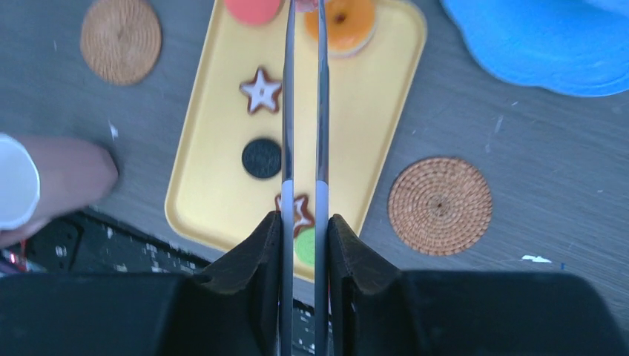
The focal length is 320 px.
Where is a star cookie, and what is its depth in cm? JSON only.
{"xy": [260, 89], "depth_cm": 34.0}
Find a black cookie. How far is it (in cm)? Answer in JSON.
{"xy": [262, 150], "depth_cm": 34.8}
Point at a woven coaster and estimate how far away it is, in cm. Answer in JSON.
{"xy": [440, 196], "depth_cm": 33.9}
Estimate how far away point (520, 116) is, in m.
0.325
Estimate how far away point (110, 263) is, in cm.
39.9
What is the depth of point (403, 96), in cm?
33.0
